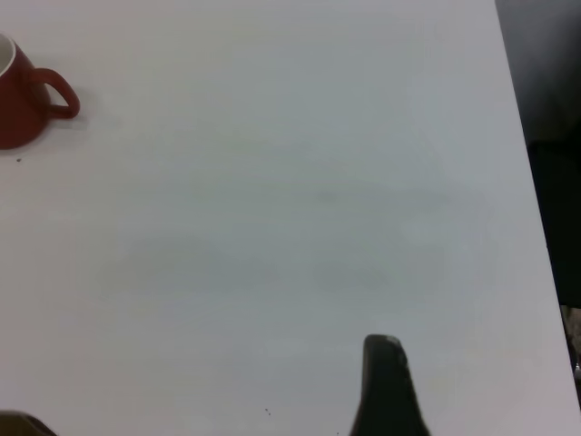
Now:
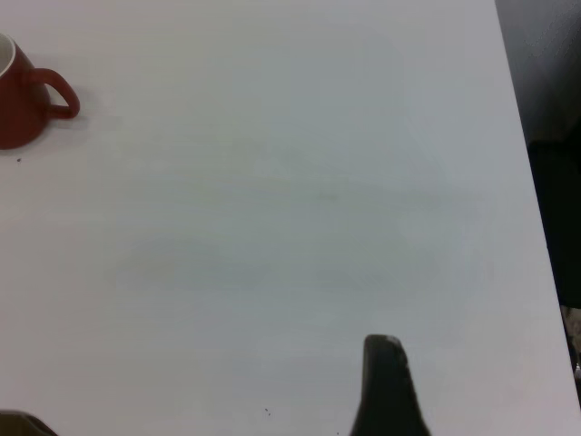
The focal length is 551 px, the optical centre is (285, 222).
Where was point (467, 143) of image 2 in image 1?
[468, 144]
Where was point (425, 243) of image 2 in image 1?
[425, 244]
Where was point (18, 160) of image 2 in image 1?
[18, 160]
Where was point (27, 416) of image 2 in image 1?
[27, 416]
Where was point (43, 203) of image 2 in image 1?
[43, 204]
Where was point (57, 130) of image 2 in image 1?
[57, 130]
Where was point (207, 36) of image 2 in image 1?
[207, 36]
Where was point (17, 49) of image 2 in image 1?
[18, 49]
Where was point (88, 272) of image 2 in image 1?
[88, 272]
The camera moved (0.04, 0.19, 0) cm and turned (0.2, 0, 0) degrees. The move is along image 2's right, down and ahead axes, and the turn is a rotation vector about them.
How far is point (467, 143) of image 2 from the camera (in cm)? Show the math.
In image 1: (468, 144)
Lens distortion: small
With the camera's turn undone = (468, 144) rotated by (-0.2, 0, 0) degrees = (468, 146)
Parallax in y = 146 − 143 = 3 px, too small to triangulate
Estimated depth ≈ 58.0 cm
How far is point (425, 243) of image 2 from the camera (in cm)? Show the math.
In image 1: (425, 244)
Lens distortion: small
With the camera's turn undone = (425, 244) rotated by (-0.2, 0, 0) degrees = (425, 246)
Parallax in y = 246 − 243 = 3 px, too small to triangulate
Estimated depth ≈ 52.4 cm
